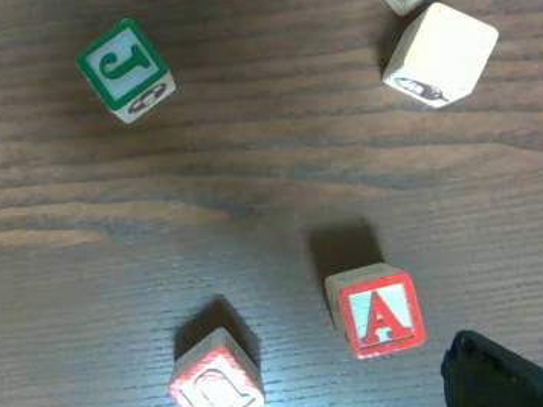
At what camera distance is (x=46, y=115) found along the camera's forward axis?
8.80 inches

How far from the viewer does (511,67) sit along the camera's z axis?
24.6 cm

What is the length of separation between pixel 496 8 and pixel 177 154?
165 mm

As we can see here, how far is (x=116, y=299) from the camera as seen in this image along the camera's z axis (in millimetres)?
227

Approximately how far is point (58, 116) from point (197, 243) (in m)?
0.090

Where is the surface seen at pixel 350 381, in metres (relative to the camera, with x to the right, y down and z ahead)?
(0.035, 0.082, 0.239)

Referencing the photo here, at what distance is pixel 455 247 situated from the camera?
0.798 ft

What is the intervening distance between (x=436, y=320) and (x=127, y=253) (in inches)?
5.77

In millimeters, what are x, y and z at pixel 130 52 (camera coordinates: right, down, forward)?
(-58, -62, 196)

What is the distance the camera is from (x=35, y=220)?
8.79 inches

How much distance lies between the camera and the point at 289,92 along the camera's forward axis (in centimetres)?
23.5

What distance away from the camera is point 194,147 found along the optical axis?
23.1 centimetres

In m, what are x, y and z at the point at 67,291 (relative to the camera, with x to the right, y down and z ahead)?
(-0.097, 0.042, 0.225)

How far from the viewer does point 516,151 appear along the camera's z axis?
0.807ft

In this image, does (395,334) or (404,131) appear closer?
(395,334)

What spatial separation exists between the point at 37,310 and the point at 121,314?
4.0cm

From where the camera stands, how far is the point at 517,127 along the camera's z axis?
246 mm

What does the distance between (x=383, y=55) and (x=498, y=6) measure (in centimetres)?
5.8

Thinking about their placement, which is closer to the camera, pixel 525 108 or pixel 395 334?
pixel 395 334

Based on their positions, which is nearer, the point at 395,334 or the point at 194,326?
the point at 395,334
